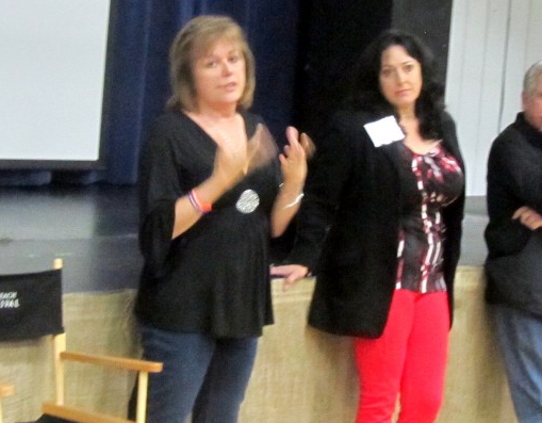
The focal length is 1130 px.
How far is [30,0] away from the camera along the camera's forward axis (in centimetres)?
441

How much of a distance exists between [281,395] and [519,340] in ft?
2.75

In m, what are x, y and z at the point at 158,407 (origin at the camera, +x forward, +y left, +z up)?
(2.51, 0.25, -0.43)

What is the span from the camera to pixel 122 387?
8.85ft

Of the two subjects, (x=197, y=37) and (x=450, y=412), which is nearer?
(x=197, y=37)

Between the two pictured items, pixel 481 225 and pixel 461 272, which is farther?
pixel 481 225

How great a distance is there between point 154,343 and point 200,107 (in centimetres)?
53

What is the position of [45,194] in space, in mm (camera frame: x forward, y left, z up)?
(4502, 904, 68)

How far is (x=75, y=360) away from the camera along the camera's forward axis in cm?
253

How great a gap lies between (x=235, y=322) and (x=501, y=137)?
1207mm

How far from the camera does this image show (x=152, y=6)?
4.94 meters

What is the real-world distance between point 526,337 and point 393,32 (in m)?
1.06

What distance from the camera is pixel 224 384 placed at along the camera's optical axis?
259cm

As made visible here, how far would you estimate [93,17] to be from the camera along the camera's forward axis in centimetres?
467

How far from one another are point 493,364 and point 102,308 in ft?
4.93

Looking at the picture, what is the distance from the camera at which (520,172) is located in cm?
324

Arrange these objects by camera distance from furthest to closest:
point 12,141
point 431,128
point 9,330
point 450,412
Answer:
1. point 12,141
2. point 450,412
3. point 431,128
4. point 9,330

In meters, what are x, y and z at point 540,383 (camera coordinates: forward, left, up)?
(3.43, -0.80, -0.51)

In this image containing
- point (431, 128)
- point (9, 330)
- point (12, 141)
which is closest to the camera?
point (9, 330)

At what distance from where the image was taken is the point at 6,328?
7.91ft

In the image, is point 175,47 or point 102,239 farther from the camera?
point 102,239

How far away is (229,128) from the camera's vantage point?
2.55 m

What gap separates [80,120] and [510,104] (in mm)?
2591
